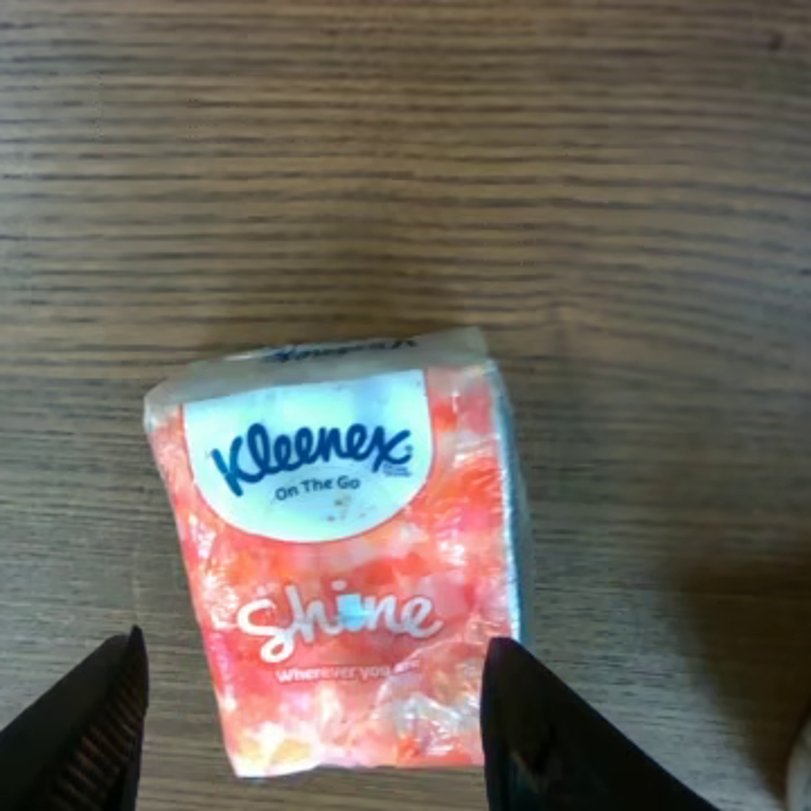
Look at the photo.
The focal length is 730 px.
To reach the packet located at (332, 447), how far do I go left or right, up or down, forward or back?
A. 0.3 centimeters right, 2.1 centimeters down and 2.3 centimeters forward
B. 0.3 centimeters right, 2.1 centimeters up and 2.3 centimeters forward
B

